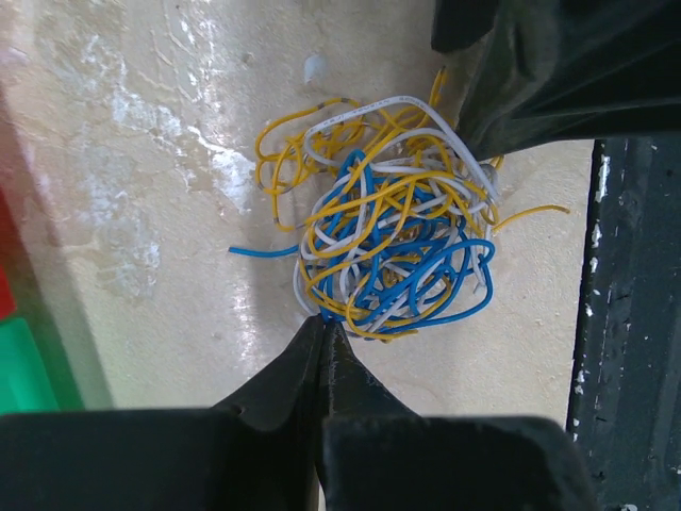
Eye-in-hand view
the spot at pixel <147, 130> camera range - 14.5 cm.
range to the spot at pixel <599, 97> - 9.0 cm.
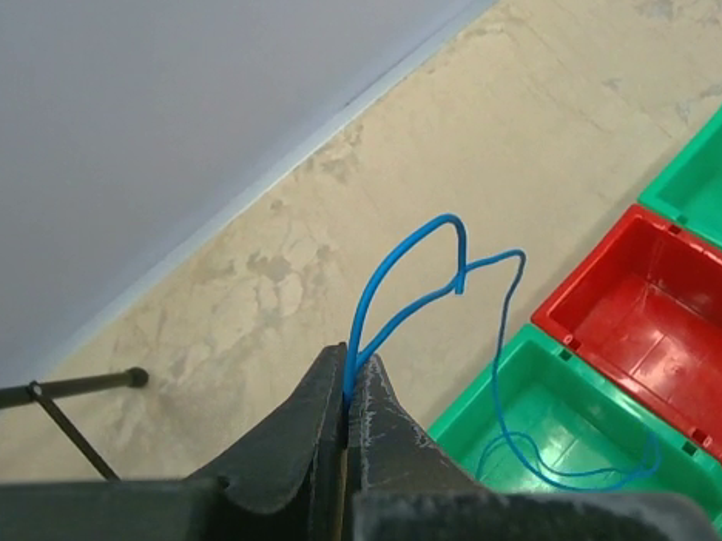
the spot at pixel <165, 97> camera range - 53.2 cm.
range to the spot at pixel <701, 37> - 57.7 cm.
